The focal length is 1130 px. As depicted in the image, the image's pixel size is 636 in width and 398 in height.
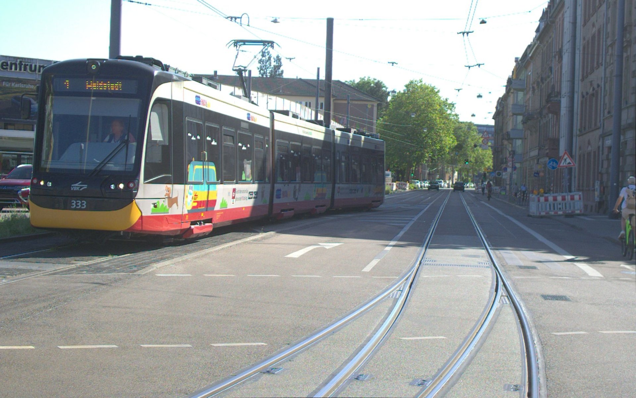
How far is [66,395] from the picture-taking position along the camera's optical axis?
8.06 meters

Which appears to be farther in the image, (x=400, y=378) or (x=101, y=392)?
(x=400, y=378)

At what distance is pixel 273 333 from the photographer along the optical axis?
11674 millimetres

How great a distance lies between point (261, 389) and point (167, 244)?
1379 centimetres

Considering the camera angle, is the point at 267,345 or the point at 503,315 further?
the point at 503,315

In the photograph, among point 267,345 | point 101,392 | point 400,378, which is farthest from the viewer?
point 267,345

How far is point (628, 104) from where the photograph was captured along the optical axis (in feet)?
155

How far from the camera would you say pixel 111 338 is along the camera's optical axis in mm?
10880

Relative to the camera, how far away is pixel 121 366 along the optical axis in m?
9.27

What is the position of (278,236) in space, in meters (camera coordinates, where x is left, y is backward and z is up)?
(0.91, -28.05, -1.02)

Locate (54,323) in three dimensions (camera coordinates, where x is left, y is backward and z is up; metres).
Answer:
(2.67, -11.58, -1.30)

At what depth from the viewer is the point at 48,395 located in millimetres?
8065

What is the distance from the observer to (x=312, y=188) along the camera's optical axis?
122ft

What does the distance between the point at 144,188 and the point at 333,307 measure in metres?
6.63

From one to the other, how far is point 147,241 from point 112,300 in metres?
6.99

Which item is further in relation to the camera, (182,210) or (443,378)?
(182,210)

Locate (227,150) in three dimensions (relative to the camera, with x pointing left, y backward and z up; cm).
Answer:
(194, -2474, 96)

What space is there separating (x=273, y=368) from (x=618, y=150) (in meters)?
49.5

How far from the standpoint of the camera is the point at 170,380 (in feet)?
29.3

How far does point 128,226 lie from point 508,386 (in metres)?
11.5

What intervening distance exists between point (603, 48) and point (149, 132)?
154ft

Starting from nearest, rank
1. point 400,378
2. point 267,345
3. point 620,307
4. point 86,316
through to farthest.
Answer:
point 400,378, point 267,345, point 86,316, point 620,307

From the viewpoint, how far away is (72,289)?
1465 cm
